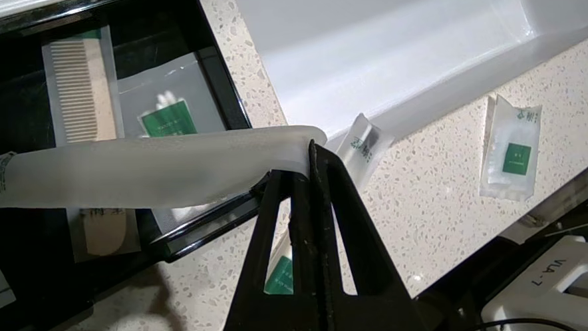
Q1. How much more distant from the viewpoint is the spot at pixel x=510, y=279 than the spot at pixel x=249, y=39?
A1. 0.242m.

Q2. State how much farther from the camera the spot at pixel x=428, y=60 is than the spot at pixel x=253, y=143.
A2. 0.455m.

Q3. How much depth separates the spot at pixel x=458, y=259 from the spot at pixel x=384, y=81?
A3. 0.156m.

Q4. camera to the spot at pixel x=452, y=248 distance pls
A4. 0.400m.

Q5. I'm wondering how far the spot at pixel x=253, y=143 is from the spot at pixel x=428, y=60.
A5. 0.509m.

